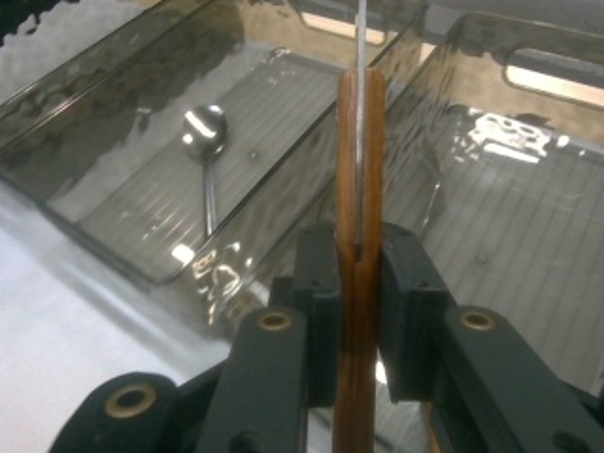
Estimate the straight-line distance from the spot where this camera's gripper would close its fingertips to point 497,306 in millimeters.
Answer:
157

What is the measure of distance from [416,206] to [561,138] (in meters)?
0.126

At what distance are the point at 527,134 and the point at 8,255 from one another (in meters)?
0.386

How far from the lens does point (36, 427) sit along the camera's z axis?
22.3 cm

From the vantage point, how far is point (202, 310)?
0.689 ft

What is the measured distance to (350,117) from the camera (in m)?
0.092

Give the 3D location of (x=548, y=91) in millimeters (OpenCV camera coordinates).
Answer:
(170, -93, 276)

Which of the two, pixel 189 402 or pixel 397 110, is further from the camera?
pixel 397 110

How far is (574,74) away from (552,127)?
0.045 metres

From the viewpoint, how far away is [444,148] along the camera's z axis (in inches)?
11.92

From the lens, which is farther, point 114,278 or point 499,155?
point 499,155

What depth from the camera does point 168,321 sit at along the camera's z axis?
0.820 feet

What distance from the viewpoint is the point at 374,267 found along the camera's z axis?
0.090 meters

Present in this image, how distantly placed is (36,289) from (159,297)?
0.129m

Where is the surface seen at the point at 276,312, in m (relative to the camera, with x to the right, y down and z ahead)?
(-0.004, 0.015, 0.071)

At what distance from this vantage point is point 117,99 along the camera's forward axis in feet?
0.951

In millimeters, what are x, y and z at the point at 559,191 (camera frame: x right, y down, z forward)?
(174, -24, 269)

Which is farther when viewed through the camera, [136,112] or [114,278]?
[136,112]

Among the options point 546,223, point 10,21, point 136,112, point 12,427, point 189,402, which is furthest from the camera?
point 10,21

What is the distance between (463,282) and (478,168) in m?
0.094

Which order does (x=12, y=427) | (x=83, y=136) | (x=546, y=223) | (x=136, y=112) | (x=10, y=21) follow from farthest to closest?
(x=10, y=21) > (x=136, y=112) > (x=83, y=136) > (x=546, y=223) > (x=12, y=427)

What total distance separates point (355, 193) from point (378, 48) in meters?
0.284

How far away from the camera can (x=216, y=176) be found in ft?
1.022

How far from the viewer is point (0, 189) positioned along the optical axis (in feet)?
1.094

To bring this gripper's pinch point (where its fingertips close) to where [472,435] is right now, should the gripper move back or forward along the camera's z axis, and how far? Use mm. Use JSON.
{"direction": "back", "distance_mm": 52}

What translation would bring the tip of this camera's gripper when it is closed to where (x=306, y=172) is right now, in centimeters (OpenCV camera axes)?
(-1.0, -3.7, 12.4)

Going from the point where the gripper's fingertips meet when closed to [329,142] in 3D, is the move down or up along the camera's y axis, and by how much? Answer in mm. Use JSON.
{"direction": "up", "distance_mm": 56}
